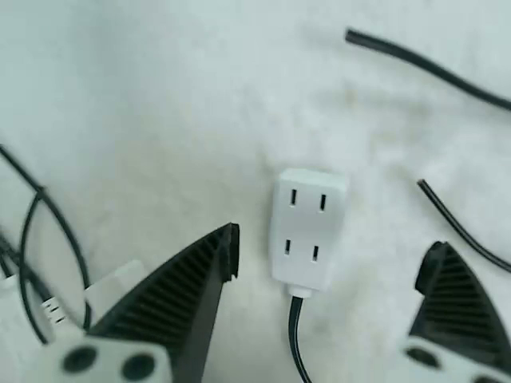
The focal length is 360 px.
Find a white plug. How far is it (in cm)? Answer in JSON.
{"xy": [309, 199], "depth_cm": 16.1}
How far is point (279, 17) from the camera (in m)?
0.149
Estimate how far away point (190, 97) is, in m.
0.167
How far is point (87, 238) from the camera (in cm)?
20.1
